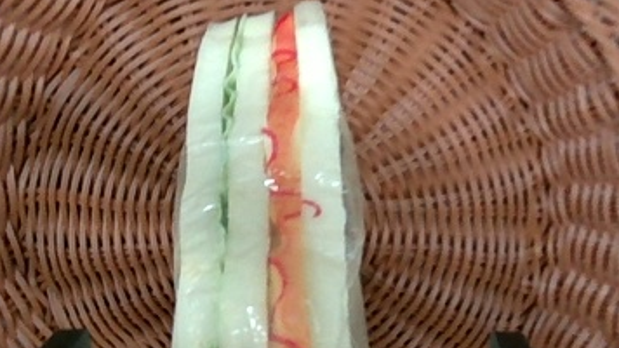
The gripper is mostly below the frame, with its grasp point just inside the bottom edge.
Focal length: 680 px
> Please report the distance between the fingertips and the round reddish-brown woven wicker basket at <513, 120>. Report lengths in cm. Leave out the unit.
15.0
